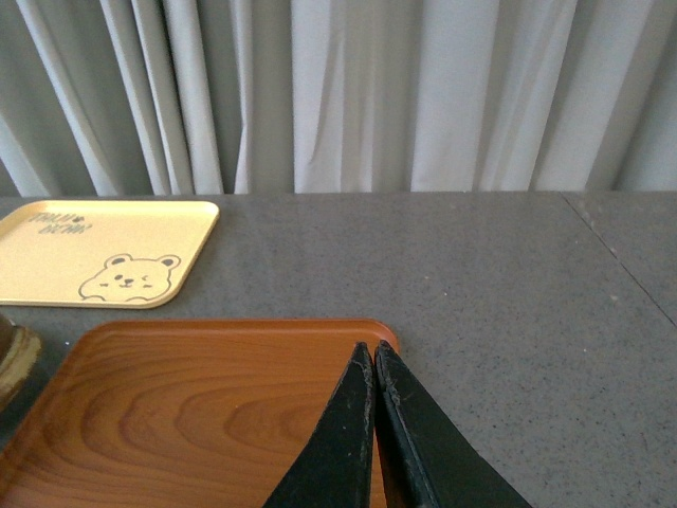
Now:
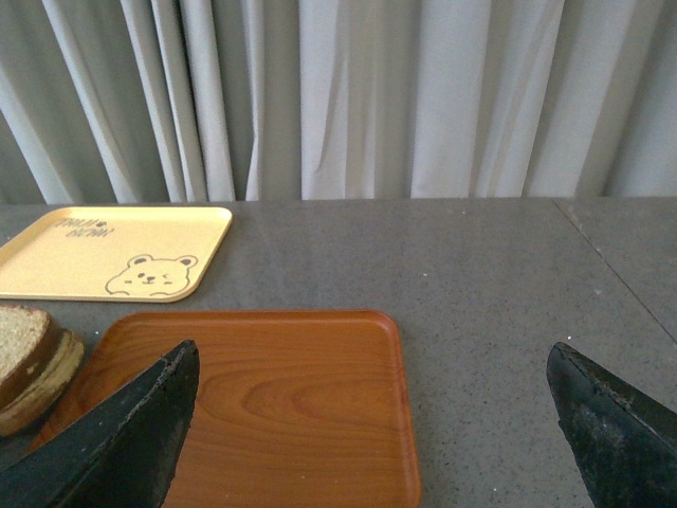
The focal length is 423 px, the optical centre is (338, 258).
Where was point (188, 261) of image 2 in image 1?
[170, 262]
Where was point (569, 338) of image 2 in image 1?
[585, 350]
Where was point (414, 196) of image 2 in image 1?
[414, 189]
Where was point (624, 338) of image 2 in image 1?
[645, 350]
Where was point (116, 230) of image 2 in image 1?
[94, 226]
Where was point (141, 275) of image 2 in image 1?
[118, 277]
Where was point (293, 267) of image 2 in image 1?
[284, 268]
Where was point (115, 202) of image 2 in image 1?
[95, 195]
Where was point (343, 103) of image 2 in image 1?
[338, 89]
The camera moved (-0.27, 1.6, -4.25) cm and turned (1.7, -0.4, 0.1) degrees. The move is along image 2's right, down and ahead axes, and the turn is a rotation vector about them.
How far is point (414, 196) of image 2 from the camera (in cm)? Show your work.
Match in image 1: (414, 189)
Lens distortion: small
Without the rotation = (414, 189) rotated by (-1.7, 0.4, -0.1) degrees = (417, 202)
Parallax in y = 202 - 196 = 6 px, too small to triangulate
Depth by eye: about 70.6 cm
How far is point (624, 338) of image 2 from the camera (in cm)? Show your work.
Match in image 1: (645, 350)
Lens distortion: small
Without the rotation = (645, 350) rotated by (-1.7, 0.4, -0.1) degrees = (652, 363)
Parallax in x = 652 - 624 = 28 px
Pixels from centre = 652 - 338 = 314 px
Depth = (focal length * move right - pixels from centre * move ahead) / parallax = (423 * (-0.27) - 314 * (-4.25)) / 28 = (-114.21 - (-1334.5)) / 28 = 1220.29 / 28 = 43.6 cm
